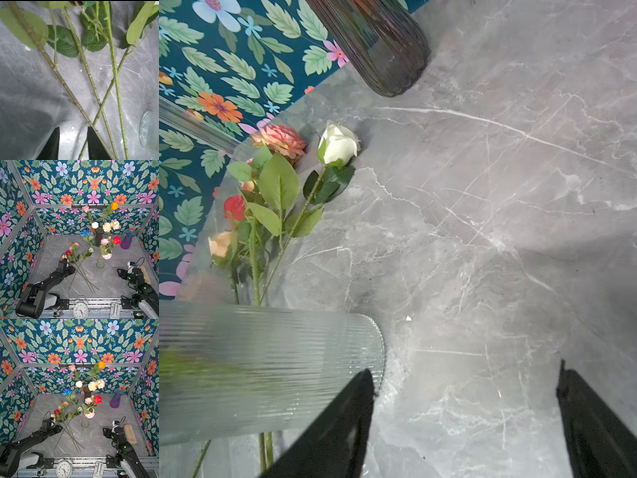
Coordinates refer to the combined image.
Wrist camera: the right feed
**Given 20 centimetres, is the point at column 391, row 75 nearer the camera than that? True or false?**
False.

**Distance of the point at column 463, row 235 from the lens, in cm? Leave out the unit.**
23.4

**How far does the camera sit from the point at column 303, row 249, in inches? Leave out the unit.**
16.5

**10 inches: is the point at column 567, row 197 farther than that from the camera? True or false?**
False.

